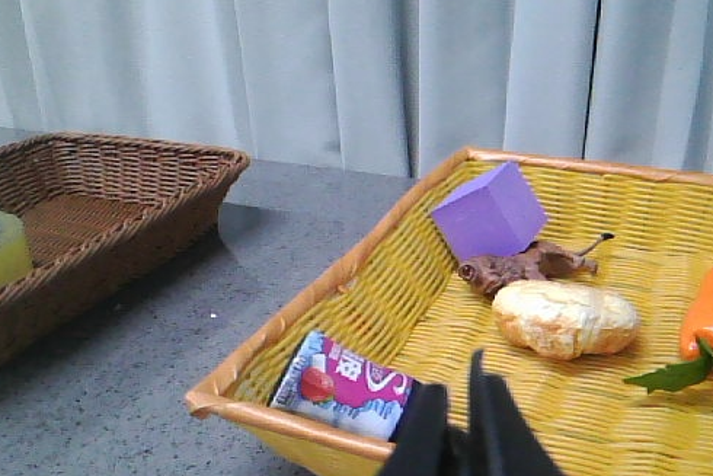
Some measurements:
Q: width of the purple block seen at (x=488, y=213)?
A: It's about 8 centimeters across.
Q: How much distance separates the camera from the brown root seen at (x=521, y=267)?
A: It's roughly 53 centimeters from the lens.
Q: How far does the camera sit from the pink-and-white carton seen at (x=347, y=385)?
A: Close to 36 centimeters.
